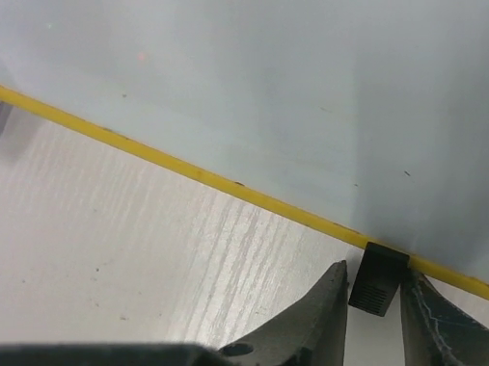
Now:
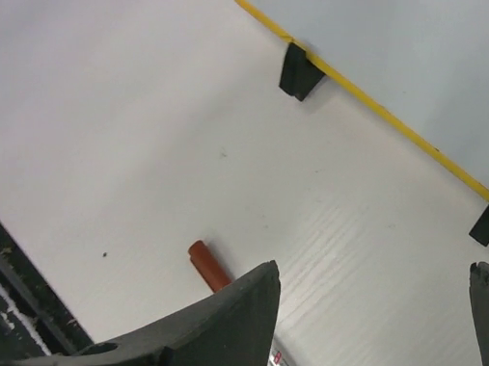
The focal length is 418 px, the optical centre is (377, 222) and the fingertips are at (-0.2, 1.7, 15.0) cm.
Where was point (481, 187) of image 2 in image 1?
[339, 228]
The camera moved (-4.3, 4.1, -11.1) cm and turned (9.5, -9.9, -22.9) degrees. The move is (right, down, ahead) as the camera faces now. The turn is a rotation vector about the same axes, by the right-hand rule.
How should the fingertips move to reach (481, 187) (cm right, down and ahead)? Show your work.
Same point in image 1: (339, 228)
Lens distortion: small
Without the rotation = (339, 228) rotated by (-9.5, 9.9, 22.9) degrees = (396, 295)
Shift in y = 295 - 187 = 108 px
Pixels from centre = 295 - 222 = 73 px
Depth = (focal length * move down - pixels from centre * move ahead) / shift = (418 * 4.1 - 73 * (-11.1)) / 108 = (1713.8 - (-810.3)) / 108 = 2524.1 / 108 = 23.4 cm
Right of the camera = (x - centre x) * depth / focal length = (481 - 377) * 23.4 / 418 = 5.8 cm
Down from the camera = (y - centre y) * depth / focal length = (187 - 222) * 23.4 / 418 = -2.0 cm
From the fingertips = (right, down, depth) - fingertips = (5.8, -2.0, 23.4) - (-0.2, 1.7, 15.0) = (6.0, -3.7, 8.4) cm
Between the fingers? no
